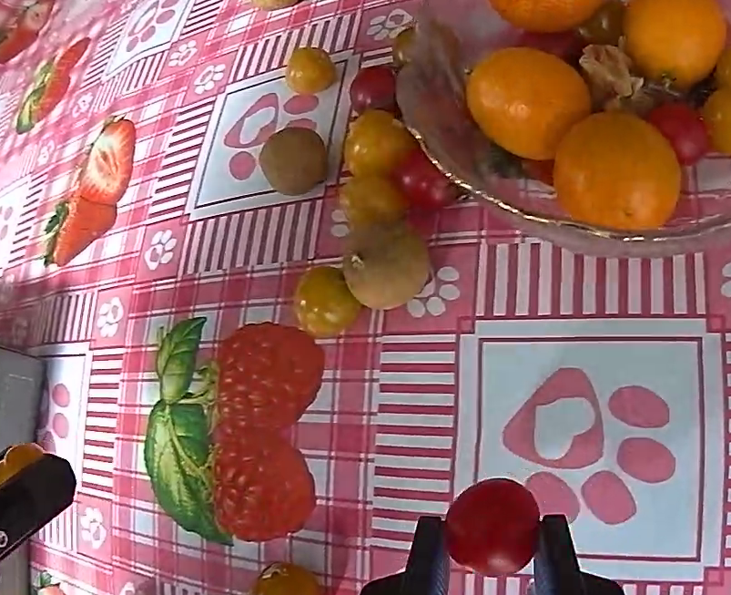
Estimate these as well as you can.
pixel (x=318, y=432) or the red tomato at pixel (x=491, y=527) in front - the red tomato at pixel (x=491, y=527)
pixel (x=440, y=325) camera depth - 167 mm
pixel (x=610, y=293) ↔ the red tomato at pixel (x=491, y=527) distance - 80 mm
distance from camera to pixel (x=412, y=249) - 159 mm
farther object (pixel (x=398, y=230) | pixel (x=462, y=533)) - pixel (x=398, y=230)
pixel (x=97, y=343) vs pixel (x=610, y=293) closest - pixel (x=610, y=293)
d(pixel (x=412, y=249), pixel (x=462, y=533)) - 83 mm
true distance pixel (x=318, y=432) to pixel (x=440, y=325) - 52 mm
